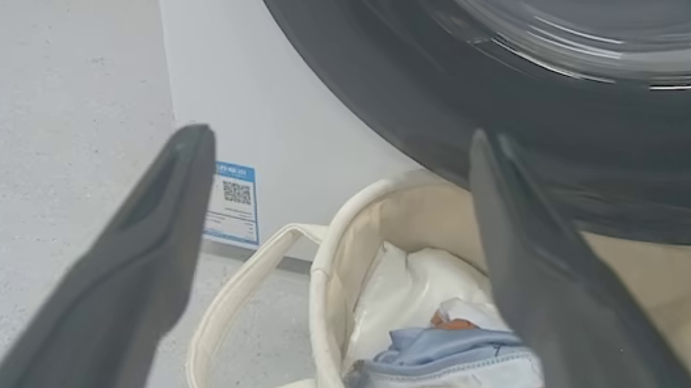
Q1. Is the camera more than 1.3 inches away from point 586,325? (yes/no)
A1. Yes.

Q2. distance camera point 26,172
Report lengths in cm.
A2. I'd say 75 centimeters.

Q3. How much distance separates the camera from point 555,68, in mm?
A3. About 400 millimeters.

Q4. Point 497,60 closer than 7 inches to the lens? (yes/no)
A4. No.

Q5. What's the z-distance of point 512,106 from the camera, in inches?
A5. 16 inches, roughly.

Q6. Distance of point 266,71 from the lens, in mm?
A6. Looks like 486 millimeters.

